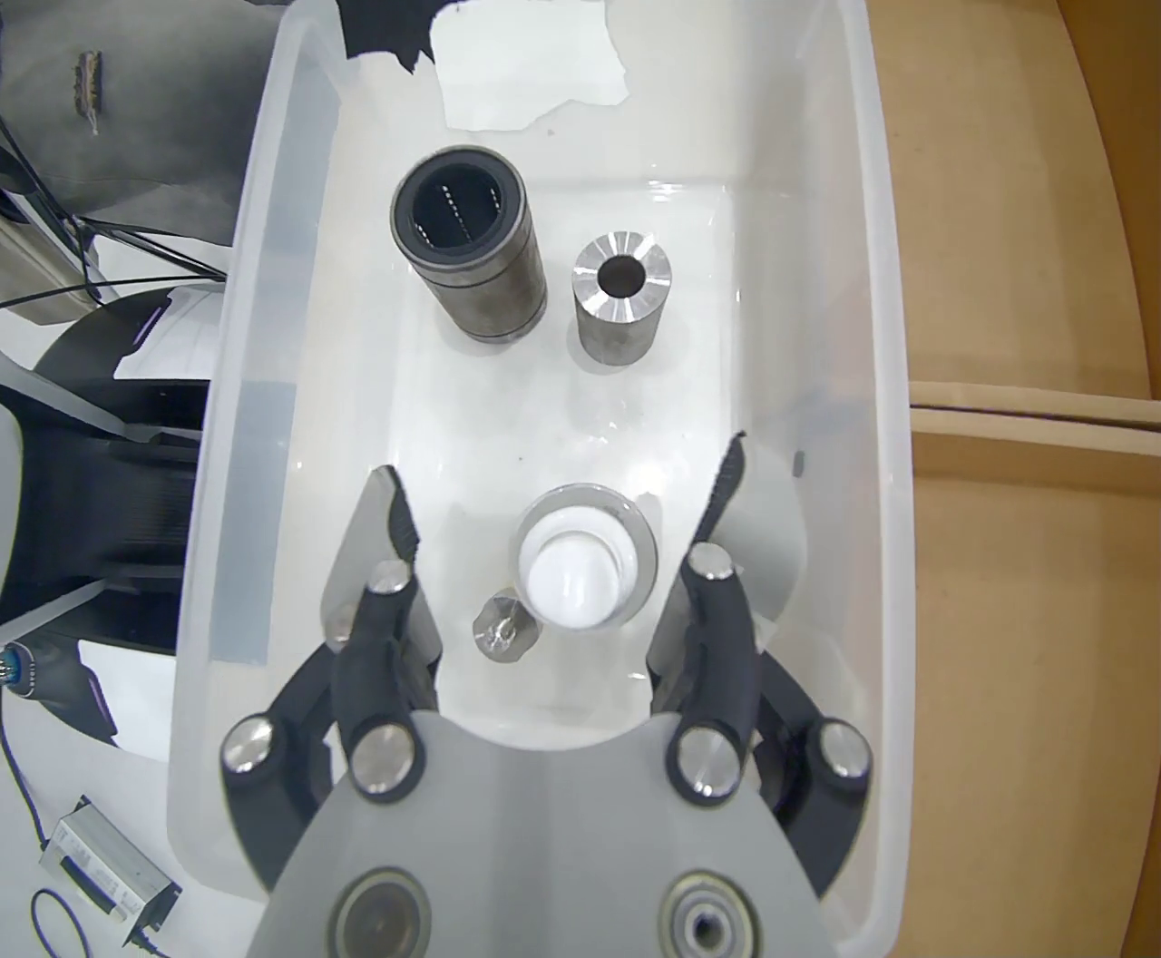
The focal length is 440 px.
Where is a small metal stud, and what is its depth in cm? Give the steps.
Location: (496, 629)
Endpoints: (485, 603), (522, 655)
Size in the image = sqrt((522 - 485)^2 + (655 - 603)^2) = 64 px
Actual size: about 2.4 cm
Depth = focal length * actual size / size in the image = 440 * 2.4 / 64 = 16.5 cm
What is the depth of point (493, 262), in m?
0.153
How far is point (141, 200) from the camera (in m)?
0.380
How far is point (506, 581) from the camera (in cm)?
20.7
